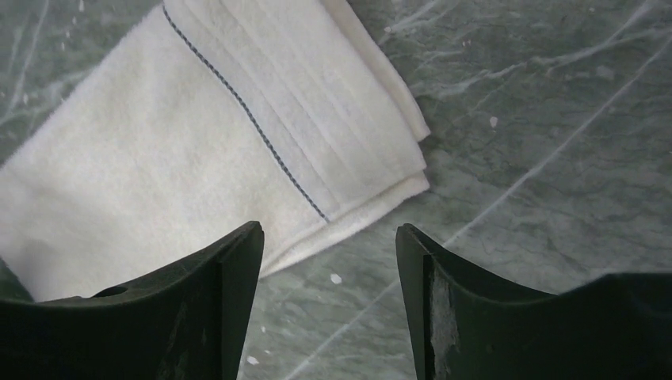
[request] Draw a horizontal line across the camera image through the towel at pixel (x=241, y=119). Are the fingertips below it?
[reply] yes
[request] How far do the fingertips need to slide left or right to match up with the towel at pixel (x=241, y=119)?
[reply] left: 51 mm
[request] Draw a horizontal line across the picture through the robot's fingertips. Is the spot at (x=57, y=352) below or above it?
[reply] below
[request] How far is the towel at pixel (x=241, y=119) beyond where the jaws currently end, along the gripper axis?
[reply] 72 mm
